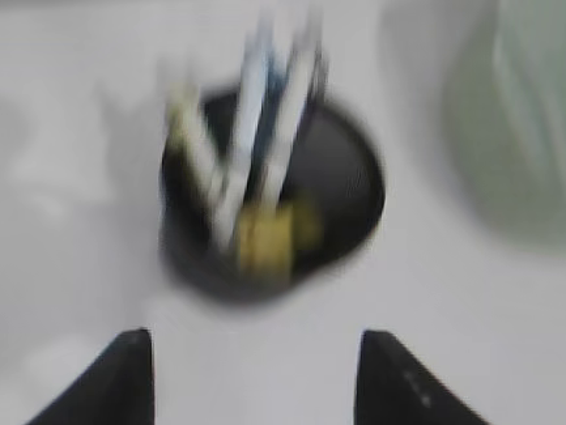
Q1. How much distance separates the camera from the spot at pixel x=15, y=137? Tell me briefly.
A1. The spot at pixel x=15, y=137 sits 310 mm from the camera.

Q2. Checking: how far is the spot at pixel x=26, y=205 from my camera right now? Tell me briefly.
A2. The spot at pixel x=26, y=205 sits 303 mm from the camera.

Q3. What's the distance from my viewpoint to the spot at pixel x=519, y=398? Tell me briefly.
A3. The spot at pixel x=519, y=398 lies at roughly 323 mm from the camera.

